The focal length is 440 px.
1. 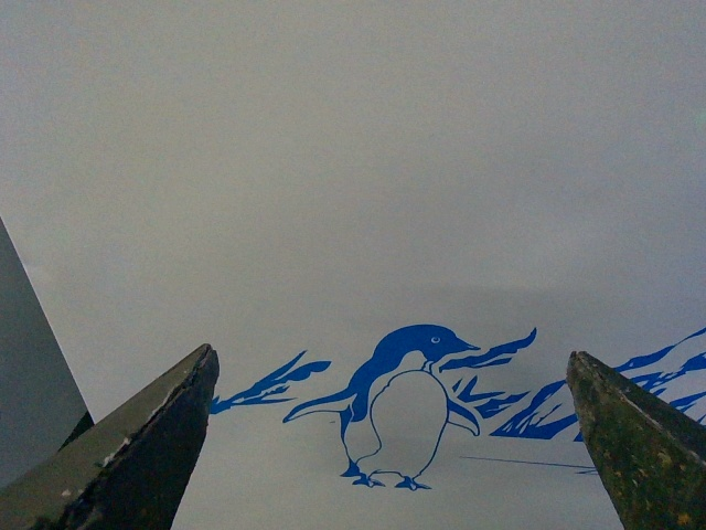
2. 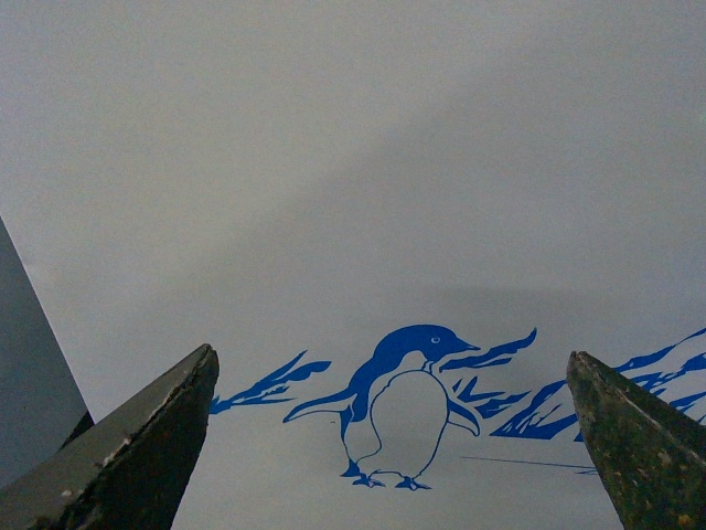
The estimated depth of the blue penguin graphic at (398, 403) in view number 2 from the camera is 23.6 cm.
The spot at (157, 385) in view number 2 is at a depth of 8.2 cm.
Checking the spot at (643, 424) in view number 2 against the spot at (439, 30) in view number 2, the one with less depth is the spot at (643, 424) in view number 2.
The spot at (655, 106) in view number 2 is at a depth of 15.6 cm.
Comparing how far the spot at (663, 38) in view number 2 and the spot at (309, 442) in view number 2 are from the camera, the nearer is the spot at (663, 38) in view number 2.
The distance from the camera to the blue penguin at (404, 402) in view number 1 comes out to 23.2 cm.
